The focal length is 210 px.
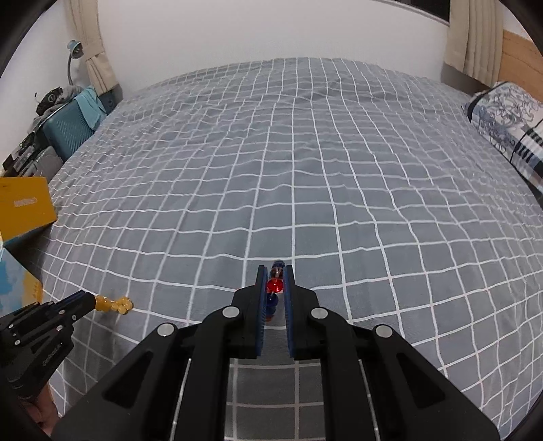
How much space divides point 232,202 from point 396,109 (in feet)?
1.863

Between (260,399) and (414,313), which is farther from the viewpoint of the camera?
(414,313)

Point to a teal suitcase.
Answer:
(68, 126)

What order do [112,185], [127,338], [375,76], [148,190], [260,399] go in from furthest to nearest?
[375,76] > [112,185] > [148,190] > [127,338] > [260,399]

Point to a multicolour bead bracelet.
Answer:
(275,285)

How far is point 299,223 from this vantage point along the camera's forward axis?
239 mm

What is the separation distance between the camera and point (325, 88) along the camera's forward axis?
1.828 feet

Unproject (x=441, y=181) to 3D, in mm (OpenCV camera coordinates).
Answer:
(287, -68, 278)

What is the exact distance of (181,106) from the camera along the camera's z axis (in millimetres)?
599

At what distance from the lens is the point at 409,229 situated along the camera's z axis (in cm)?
22.1

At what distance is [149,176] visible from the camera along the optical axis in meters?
0.347

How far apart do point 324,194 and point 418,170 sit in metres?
0.200

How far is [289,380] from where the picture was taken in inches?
5.23

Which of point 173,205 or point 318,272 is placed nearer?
point 318,272

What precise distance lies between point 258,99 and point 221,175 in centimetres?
37.5

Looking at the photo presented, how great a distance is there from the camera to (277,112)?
0.487 m

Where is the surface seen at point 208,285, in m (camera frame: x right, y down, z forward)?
(-0.068, 0.063, 0.191)

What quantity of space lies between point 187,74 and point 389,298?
1.083 meters

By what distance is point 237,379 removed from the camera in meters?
0.134
